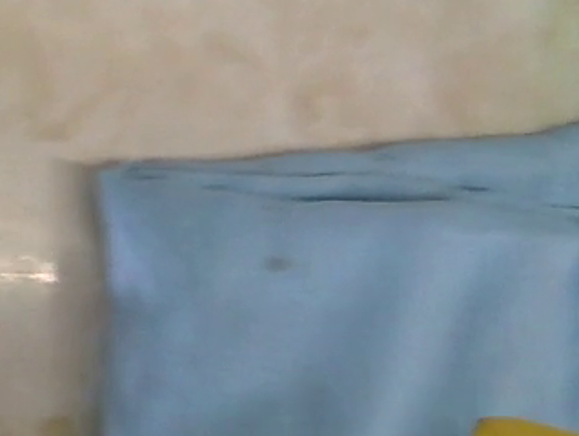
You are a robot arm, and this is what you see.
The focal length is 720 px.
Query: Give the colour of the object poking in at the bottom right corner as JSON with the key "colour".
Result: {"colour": "yellow"}
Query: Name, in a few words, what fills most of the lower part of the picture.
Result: a piece of folded fabric
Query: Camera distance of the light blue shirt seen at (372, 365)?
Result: Close to 194 millimeters.
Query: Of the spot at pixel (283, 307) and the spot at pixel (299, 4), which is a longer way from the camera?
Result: I think the spot at pixel (299, 4).
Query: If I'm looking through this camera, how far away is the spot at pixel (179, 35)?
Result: Around 180 millimeters.
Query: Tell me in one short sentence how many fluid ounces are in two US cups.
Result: Two US cups hold 16 US fluid ounces.
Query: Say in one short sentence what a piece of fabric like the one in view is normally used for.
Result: Fabric like this is normally used for clothing or household cloths.
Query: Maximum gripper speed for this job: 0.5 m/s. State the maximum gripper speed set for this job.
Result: 0.5 m/s
